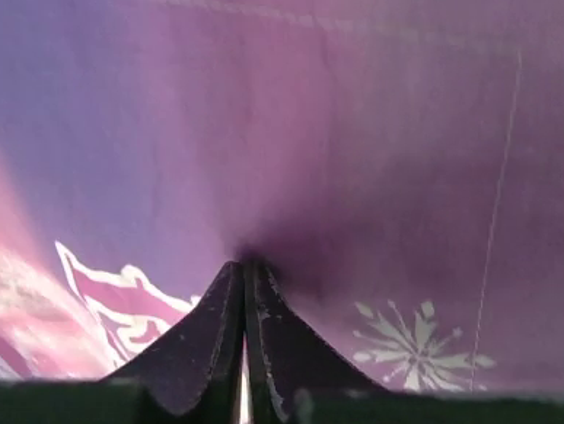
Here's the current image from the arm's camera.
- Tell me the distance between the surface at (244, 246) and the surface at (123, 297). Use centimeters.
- 8.9 cm
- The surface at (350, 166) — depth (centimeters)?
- 10.6 cm
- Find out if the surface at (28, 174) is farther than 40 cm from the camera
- No
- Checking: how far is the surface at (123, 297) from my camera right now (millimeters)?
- 213 mm
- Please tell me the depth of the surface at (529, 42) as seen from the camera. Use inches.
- 2.9 in
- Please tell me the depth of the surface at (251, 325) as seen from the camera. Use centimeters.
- 10.3 cm
